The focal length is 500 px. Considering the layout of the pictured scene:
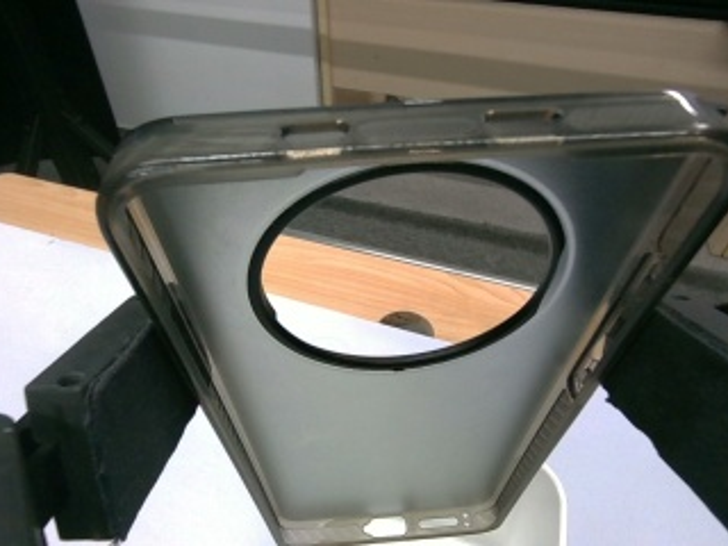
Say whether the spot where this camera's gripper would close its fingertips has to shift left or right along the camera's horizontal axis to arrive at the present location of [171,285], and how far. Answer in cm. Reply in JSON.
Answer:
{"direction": "left", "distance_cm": 3.4}

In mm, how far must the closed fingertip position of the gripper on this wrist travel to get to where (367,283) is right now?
353

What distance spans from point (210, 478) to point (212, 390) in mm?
262

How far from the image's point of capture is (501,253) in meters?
1.43

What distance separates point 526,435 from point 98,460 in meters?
0.09

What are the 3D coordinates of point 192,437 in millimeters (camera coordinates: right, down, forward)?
(-116, 111, 333)

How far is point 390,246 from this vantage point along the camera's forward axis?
1.47 m

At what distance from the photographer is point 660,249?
66 millimetres

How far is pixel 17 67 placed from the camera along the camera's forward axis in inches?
49.08

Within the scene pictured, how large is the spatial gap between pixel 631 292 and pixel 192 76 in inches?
66.83

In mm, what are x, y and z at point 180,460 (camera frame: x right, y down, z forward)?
(-119, 122, 320)

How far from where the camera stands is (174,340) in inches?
2.88

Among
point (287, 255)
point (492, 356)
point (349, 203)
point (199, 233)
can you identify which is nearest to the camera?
point (199, 233)

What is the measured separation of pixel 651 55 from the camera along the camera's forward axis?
1.15 metres

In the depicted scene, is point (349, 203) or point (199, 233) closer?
point (199, 233)

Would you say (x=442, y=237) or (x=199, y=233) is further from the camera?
(x=442, y=237)

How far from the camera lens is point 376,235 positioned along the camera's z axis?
1515mm

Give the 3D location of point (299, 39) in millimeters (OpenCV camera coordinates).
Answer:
(-182, -654, 1379)

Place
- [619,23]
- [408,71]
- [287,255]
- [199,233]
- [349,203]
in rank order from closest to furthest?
[199,233] < [287,255] < [619,23] < [408,71] < [349,203]

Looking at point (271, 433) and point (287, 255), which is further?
point (287, 255)

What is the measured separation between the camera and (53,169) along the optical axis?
1.59m

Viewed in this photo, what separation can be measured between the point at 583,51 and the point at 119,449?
4.534 feet

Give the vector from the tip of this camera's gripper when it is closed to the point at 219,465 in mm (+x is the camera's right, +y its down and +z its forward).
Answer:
(-102, 118, 207)

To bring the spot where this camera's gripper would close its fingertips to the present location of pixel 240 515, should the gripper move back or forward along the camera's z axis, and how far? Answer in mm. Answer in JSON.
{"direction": "forward", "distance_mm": 184}

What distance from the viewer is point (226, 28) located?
1411 mm

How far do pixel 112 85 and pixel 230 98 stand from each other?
1.445 ft

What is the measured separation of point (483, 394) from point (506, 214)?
154.6 centimetres
